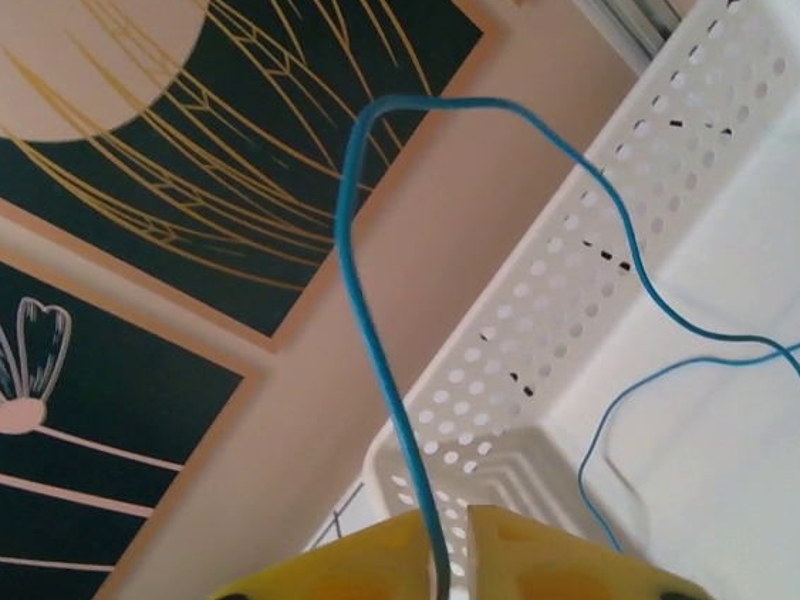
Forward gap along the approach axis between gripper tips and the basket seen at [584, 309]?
Roughly 22.6 cm ahead of the tips.

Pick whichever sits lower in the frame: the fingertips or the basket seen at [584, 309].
The fingertips are lower in the frame.

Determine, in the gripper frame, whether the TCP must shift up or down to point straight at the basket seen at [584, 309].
Move down.

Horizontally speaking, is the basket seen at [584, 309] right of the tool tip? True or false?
true

